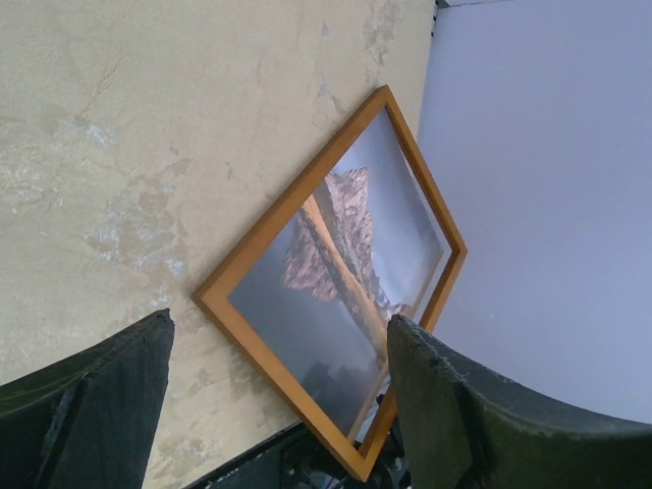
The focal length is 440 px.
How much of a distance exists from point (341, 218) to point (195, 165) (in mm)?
252

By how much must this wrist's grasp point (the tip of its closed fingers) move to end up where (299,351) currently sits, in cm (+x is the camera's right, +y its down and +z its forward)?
(-1.9, 10.8, 39.3)

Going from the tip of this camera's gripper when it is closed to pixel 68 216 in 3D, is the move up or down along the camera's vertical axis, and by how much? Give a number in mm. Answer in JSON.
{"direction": "up", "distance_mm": 46}

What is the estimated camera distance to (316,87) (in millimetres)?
536

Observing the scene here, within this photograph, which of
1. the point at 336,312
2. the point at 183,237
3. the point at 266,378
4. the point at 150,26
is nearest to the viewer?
the point at 150,26

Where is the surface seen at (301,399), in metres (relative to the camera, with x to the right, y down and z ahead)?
(-0.031, 0.189, 0.529)

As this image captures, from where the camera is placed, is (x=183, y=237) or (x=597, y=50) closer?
(x=183, y=237)

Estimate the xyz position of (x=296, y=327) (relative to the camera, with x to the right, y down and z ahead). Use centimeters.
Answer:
(-3.7, 10.2, 53.9)

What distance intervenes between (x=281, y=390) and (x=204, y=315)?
0.459ft

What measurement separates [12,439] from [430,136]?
2.945 feet

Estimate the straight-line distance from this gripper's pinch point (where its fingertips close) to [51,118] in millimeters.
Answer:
248

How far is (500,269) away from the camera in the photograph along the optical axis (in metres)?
0.82

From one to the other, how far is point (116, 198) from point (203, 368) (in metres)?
0.20

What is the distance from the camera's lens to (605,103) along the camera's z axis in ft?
2.39

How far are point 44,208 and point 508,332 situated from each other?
76.4 cm

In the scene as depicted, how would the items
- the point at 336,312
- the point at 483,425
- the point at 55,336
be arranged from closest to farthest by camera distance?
the point at 483,425 → the point at 55,336 → the point at 336,312

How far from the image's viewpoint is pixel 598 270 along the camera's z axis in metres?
0.73

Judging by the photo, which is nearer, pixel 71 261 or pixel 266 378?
pixel 71 261

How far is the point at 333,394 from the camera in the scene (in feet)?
1.95

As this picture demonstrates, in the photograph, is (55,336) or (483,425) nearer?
(483,425)

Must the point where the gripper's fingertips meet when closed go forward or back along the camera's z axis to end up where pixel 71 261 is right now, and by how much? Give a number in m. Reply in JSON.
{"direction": "forward", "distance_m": 0.167}

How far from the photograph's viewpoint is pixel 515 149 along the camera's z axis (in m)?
0.80

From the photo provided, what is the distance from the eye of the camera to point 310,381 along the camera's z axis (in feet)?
1.82

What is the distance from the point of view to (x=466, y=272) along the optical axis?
85.1 centimetres

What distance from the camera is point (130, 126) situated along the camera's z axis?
338 mm

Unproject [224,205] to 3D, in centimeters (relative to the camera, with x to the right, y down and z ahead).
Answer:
(-10.2, -3.9, 43.7)

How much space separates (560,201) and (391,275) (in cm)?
32.2
